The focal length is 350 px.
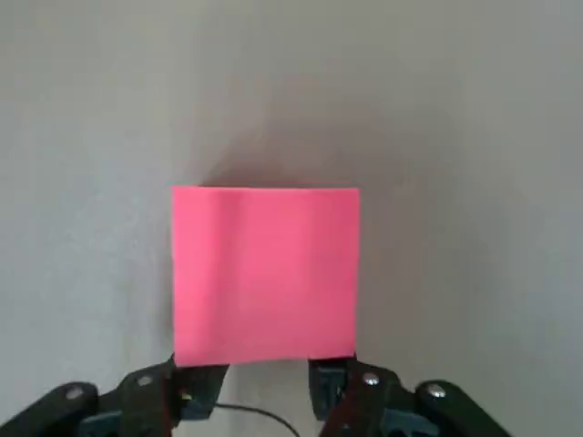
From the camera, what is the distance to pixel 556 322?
8.03 inches

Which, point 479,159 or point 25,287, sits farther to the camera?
point 479,159

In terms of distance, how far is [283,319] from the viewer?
0.111m

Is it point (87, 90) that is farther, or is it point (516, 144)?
point (516, 144)

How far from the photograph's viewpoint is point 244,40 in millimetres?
166

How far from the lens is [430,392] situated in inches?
3.79

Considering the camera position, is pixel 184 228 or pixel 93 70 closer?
pixel 184 228

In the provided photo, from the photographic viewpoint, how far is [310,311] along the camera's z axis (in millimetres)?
112

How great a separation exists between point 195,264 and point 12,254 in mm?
109

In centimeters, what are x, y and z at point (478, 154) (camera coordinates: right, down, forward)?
(9.9, -3.7, 18.9)

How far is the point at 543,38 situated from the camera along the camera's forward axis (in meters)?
0.190

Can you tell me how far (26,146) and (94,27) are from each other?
2.39 inches

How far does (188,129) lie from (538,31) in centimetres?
19.3

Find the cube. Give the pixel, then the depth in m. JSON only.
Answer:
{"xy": [265, 275], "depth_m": 0.110}

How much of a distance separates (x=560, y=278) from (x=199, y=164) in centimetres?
21.1

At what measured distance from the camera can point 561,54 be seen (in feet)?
0.630

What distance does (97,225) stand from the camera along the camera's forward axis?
0.530ft

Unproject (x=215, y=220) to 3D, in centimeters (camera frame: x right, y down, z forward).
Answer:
(-2.4, 0.0, 10.7)
